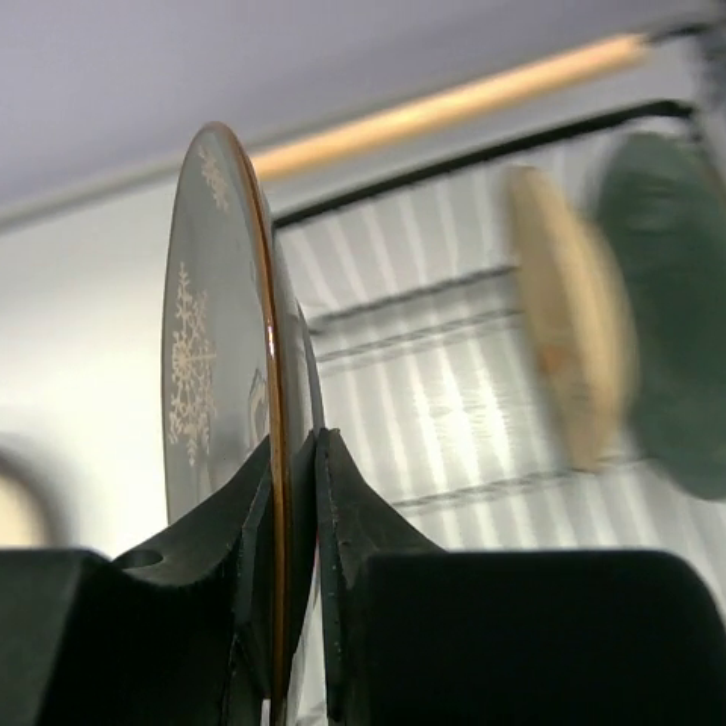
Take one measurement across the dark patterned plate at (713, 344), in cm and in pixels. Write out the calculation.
Physical size ≈ 20.3 cm
Edges: (659, 135), (719, 498)
Apparent size = sqrt((719 - 659)^2 + (498 - 135)^2) = 368 px
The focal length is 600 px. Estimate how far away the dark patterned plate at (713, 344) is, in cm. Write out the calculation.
Distance from the camera = focal length * physical size / apparent size = 600 * 20.3 / 368 = 33.1 cm
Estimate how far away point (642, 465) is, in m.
0.438
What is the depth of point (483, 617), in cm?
3.1
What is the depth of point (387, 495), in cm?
48.4
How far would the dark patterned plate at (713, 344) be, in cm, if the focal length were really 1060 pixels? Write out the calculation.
Distance from the camera = focal length * physical size / apparent size = 1060 * 20.3 / 368 = 58.5 cm
